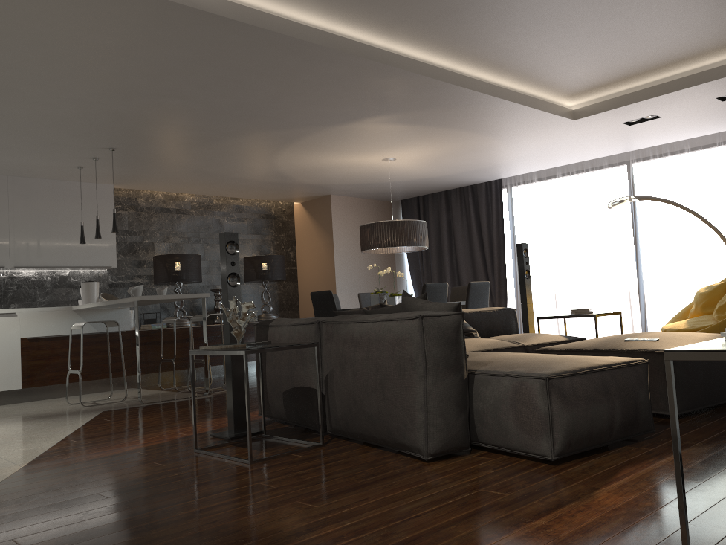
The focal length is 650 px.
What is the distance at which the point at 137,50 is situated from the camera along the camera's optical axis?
14.5 feet

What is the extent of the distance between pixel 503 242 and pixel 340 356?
21.3 ft

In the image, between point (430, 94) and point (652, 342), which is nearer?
point (652, 342)

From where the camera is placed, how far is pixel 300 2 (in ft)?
13.7

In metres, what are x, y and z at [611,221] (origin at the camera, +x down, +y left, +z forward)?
(-0.69, -3.38, 8.58)

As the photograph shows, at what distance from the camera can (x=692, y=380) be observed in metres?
3.50

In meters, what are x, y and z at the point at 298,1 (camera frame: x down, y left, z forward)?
(-1.71, 0.40, 4.17)

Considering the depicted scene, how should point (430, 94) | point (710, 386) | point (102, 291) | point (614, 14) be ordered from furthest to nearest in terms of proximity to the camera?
1. point (102, 291)
2. point (430, 94)
3. point (614, 14)
4. point (710, 386)

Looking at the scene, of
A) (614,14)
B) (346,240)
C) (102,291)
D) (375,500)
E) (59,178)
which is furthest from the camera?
(346,240)

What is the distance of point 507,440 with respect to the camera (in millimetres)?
2938

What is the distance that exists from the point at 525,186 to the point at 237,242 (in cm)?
626

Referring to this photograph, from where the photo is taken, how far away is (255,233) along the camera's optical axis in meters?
10.1

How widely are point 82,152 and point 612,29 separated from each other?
5189 mm

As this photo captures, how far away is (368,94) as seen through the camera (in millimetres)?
5420

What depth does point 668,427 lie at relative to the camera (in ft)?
10.7

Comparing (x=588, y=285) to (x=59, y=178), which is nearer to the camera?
(x=59, y=178)

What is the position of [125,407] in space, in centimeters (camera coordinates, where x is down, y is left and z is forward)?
(121, 211, 614)

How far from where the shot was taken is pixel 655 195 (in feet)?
26.8

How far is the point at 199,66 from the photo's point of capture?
4701 millimetres

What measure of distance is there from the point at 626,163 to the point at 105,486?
748 centimetres

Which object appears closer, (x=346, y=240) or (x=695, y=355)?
(x=695, y=355)

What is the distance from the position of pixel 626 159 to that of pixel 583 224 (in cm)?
105

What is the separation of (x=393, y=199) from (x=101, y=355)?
4904 mm
